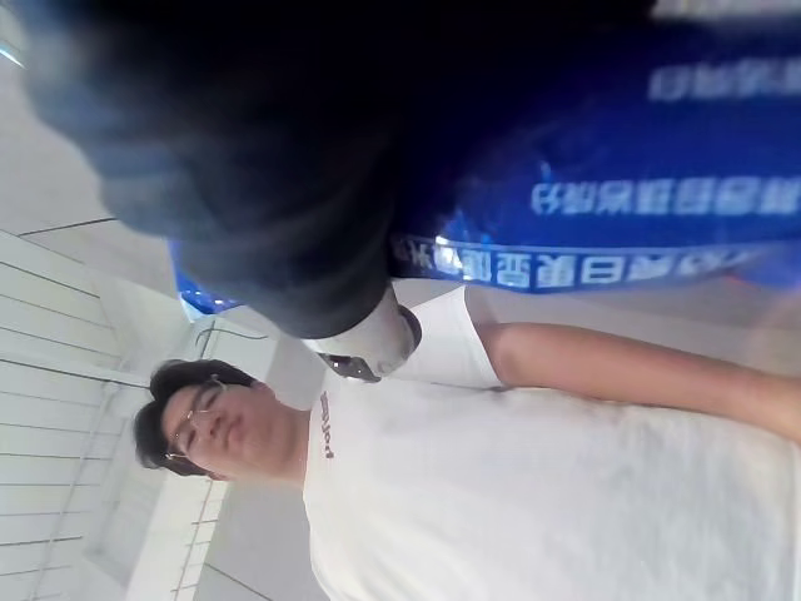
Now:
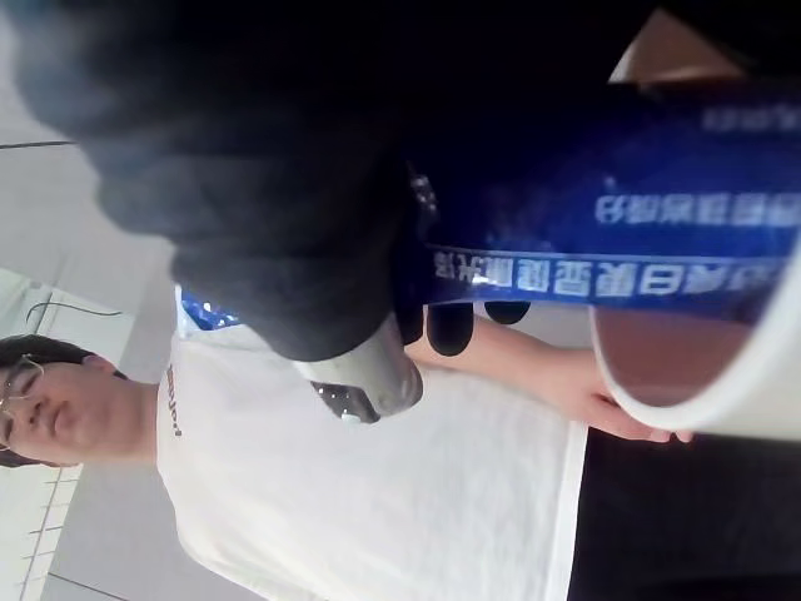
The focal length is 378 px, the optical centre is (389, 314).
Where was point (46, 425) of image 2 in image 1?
[222, 437]
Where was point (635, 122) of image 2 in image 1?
moved
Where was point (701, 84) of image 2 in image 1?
moved
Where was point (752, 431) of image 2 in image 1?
out of view
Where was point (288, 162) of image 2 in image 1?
on the gripper
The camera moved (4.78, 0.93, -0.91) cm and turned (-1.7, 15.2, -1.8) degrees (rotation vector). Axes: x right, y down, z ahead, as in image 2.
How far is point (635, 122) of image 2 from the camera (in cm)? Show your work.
Same point in image 1: it moved, so can't triangulate
Estimated depth ≈ 7.8 cm
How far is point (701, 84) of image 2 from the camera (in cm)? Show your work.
Same point in image 1: it moved, so can't triangulate
Estimated depth ≈ 7.6 cm
